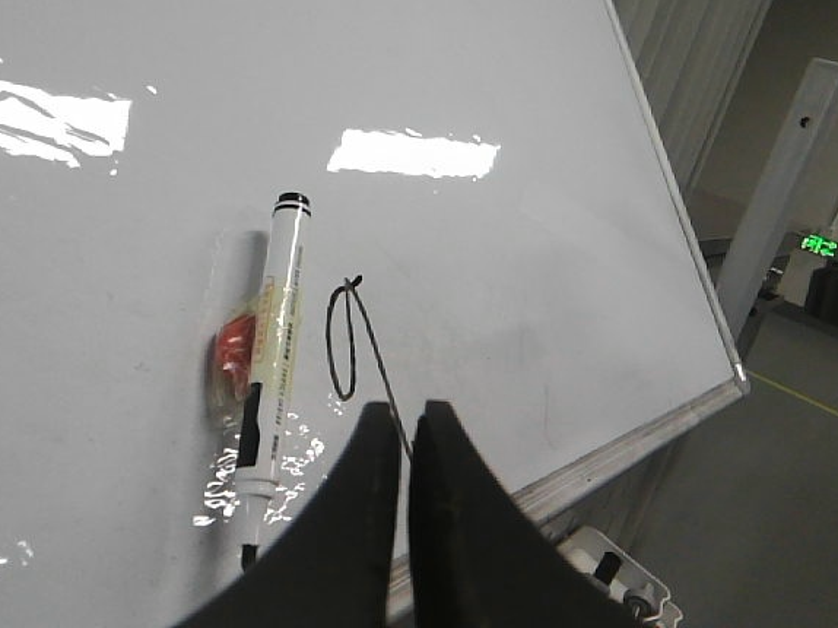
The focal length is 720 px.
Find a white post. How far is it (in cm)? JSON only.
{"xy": [783, 190], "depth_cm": 67.5}
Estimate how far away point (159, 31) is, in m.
0.291
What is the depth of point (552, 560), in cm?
7.3
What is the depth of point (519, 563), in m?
0.072
